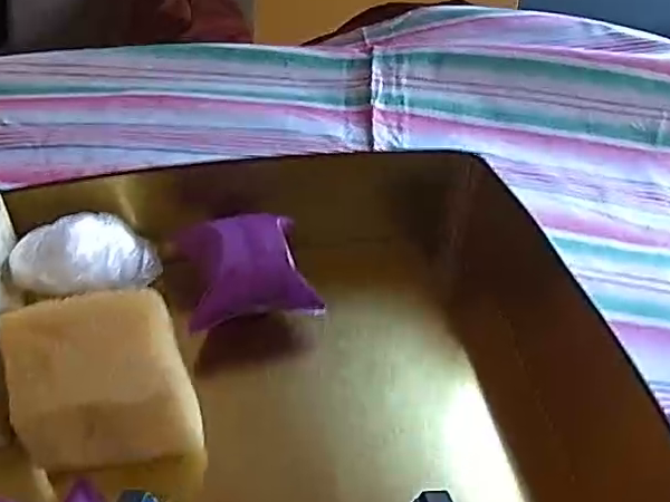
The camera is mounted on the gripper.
Prompt: Given the yellow sponge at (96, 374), is the purple packet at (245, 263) down or up from it in the picture?
A. down
B. up
Response: B

Prompt: Is the yellow sponge too wide for a 30 millimeters grip?
A. Yes
B. No
Response: A

Prompt: select one, left or right: which side of the yellow sponge is the purple packet on in the picture?
A. right
B. left
Response: A

